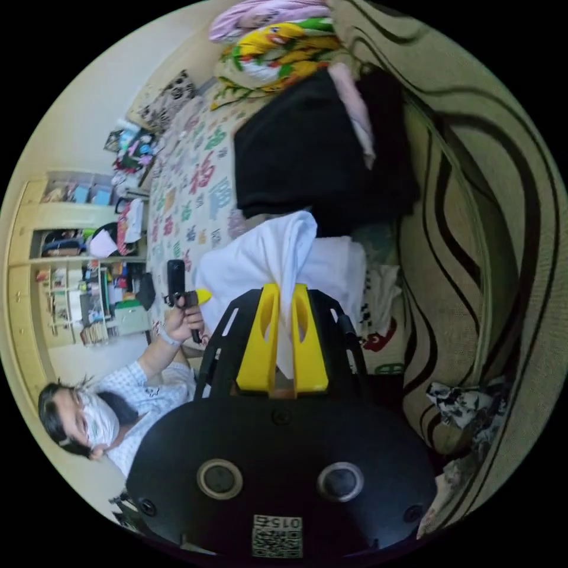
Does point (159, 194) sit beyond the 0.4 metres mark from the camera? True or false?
true

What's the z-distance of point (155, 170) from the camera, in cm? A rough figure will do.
90 centimetres from the camera.

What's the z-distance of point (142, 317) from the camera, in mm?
Depth: 1749 millimetres.

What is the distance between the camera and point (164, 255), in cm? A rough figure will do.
70 centimetres, roughly.

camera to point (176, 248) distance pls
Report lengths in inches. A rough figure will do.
That's 25 inches.

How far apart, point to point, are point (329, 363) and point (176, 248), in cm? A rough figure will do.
That's roughly 77 centimetres.

